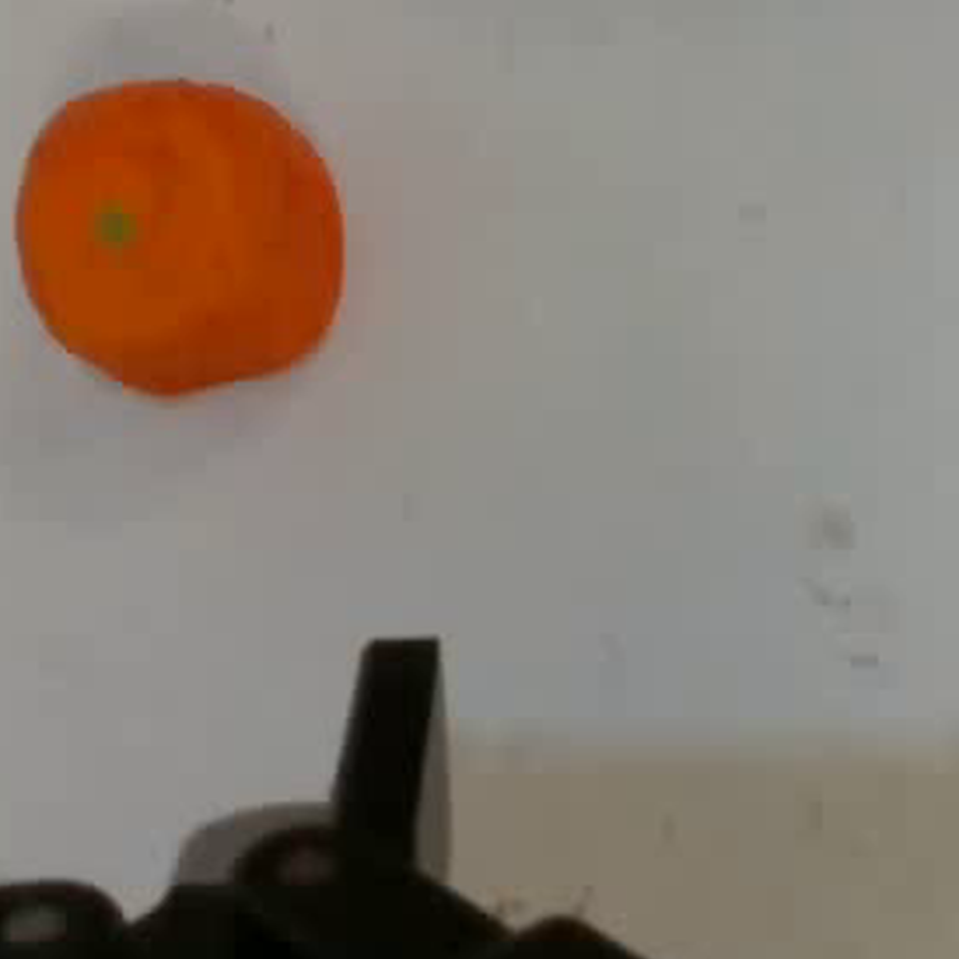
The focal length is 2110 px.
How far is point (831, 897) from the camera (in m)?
0.41
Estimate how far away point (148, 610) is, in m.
0.45
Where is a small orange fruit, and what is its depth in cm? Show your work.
Position in the image: (176, 204)
Edges: (19, 238), (341, 238)
Size in the image = 341 - 19 = 322 px
Actual size ≈ 6.4 cm
Distance from the camera = focal length * actual size / size in the image = 2110 * 6.4 / 322 = 41.9 cm
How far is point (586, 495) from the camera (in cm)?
42.8
